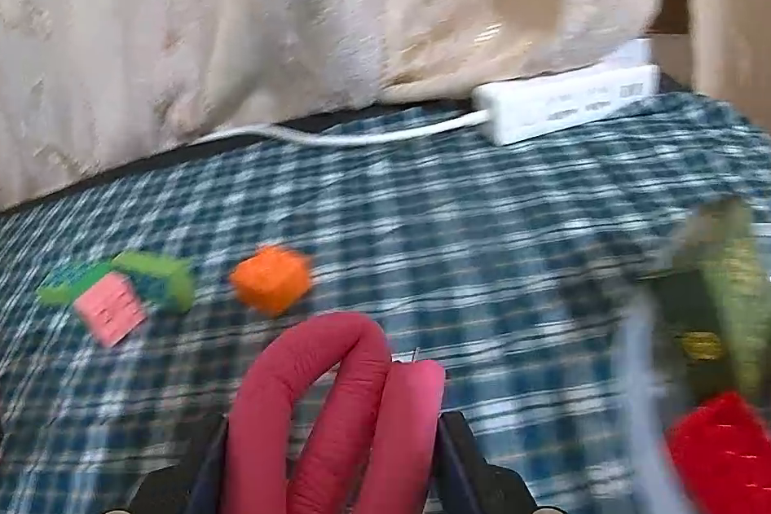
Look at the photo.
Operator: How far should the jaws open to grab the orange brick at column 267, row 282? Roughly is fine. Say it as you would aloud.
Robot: four centimetres
